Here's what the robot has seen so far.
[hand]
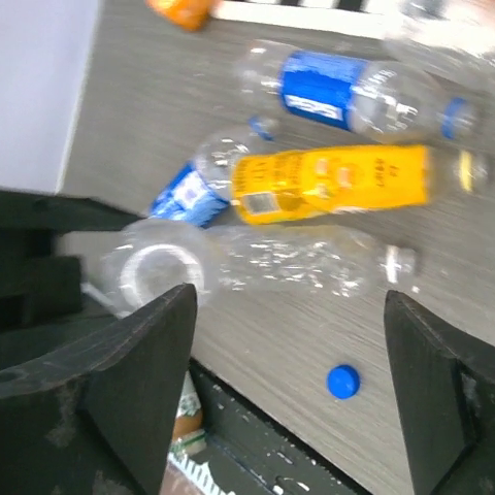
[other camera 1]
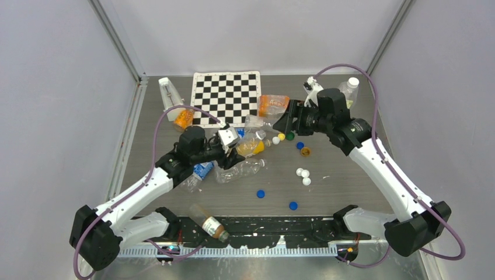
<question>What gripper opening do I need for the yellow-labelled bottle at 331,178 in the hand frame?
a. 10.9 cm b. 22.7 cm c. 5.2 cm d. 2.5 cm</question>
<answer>c. 5.2 cm</answer>
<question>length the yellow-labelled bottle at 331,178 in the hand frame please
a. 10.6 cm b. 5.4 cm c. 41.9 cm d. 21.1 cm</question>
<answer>d. 21.1 cm</answer>
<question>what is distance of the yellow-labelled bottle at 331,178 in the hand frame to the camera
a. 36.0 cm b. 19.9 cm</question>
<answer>a. 36.0 cm</answer>
